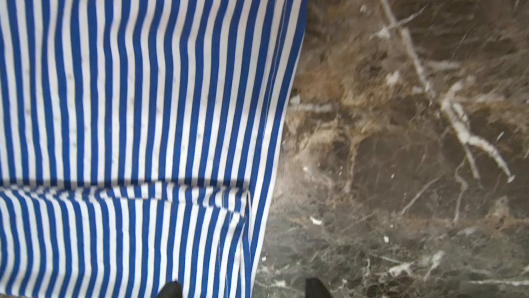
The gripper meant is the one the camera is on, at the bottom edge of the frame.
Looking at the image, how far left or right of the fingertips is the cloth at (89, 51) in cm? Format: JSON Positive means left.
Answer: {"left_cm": 9.4}
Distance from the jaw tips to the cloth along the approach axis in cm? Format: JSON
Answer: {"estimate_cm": 10.0}
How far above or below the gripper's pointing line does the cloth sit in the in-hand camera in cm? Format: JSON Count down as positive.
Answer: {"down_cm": -6.6}
